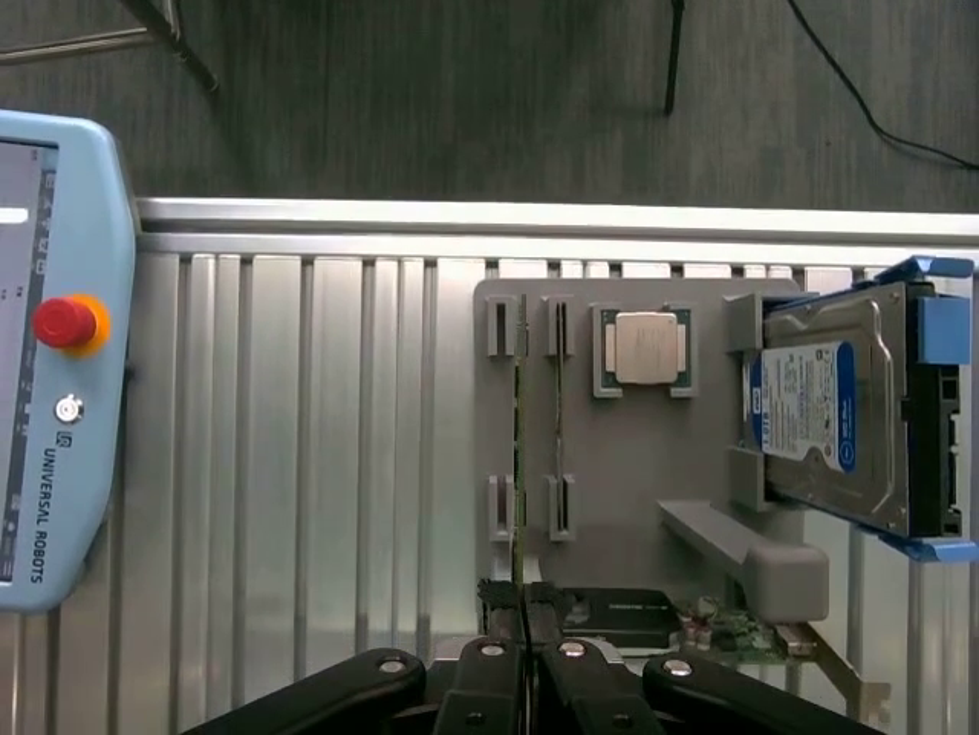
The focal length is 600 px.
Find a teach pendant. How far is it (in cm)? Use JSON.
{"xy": [46, 352], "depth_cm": 35.3}
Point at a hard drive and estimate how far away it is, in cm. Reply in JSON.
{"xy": [835, 408], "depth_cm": 27.8}
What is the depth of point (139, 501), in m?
0.384
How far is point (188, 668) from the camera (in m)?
0.382
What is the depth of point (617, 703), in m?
0.086
